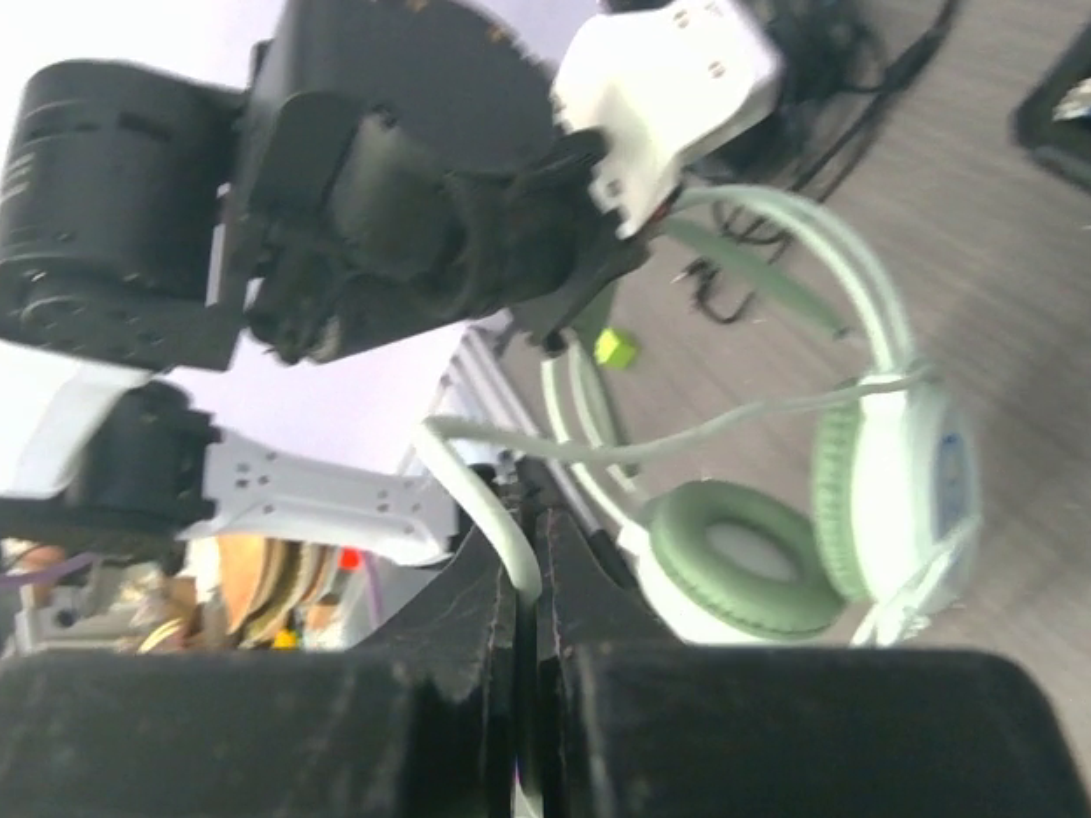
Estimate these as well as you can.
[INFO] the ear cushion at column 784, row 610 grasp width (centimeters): 10.1
